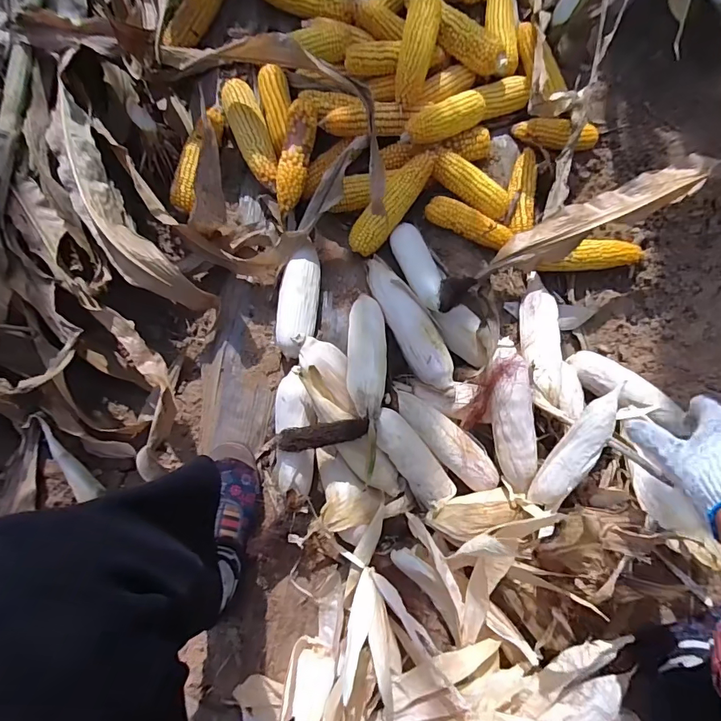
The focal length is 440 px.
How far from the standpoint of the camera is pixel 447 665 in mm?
583

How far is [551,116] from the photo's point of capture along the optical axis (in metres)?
0.73

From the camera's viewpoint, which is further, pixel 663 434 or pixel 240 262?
pixel 240 262

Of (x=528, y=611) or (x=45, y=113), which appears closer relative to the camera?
(x=528, y=611)

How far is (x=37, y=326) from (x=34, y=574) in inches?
18.88

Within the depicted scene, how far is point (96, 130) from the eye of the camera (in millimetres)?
665

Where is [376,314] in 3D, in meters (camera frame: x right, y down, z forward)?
(0.024, -0.069, 0.656)

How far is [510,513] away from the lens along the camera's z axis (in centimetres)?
60.7

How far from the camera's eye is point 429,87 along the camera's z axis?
73.9cm

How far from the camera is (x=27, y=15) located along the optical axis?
65.0 cm

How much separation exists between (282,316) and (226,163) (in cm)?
31.1

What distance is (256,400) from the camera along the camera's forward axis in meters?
0.68

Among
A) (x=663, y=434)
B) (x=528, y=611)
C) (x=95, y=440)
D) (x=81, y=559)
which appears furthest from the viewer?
(x=95, y=440)

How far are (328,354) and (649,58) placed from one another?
2.606 feet

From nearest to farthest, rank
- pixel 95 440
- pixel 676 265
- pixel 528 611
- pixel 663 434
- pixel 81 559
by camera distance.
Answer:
pixel 81 559
pixel 663 434
pixel 528 611
pixel 95 440
pixel 676 265

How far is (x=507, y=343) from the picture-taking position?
598mm

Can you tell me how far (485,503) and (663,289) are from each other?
46.9 centimetres

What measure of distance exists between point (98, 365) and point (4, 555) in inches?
19.13

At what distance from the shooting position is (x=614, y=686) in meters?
0.55

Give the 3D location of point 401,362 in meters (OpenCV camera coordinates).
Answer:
(0.063, 0.003, 0.672)

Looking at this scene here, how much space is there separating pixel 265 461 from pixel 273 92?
609mm

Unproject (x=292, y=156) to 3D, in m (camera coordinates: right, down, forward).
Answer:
(-0.106, -0.319, 0.684)

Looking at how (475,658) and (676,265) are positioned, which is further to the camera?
(676,265)
